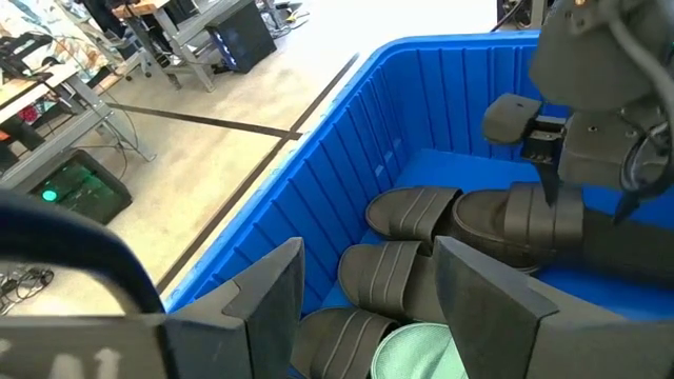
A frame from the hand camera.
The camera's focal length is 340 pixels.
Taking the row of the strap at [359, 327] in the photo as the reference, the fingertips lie above it.
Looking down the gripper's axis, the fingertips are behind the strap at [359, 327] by 20.4 cm.
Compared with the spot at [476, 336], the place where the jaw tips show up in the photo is higher.
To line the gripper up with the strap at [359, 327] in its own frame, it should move 1.1 cm right and 21.1 cm down.
